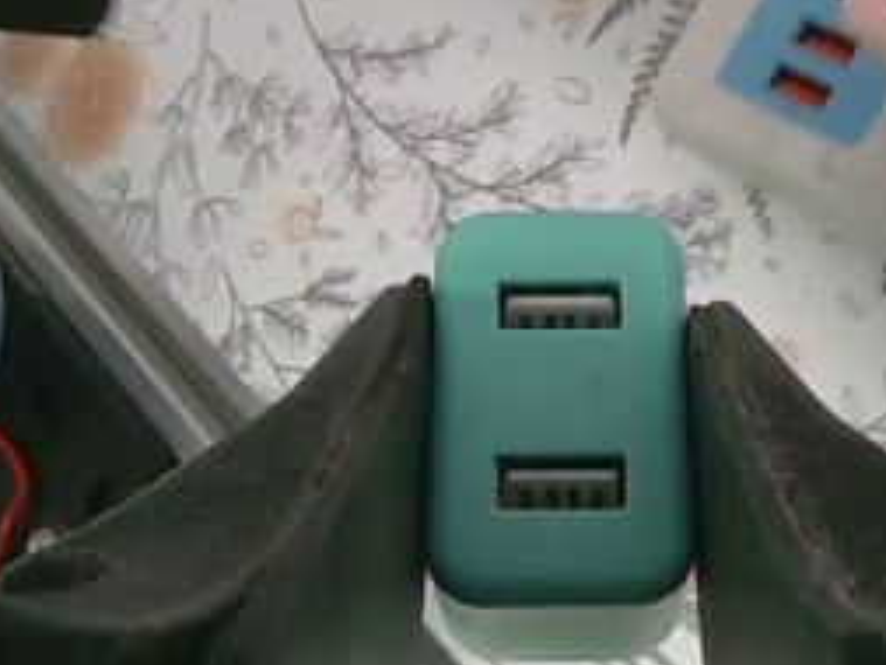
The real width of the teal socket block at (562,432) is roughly 0.020 metres.
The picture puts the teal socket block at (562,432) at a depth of 0.126 metres.
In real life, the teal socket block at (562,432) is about 0.039 metres long.
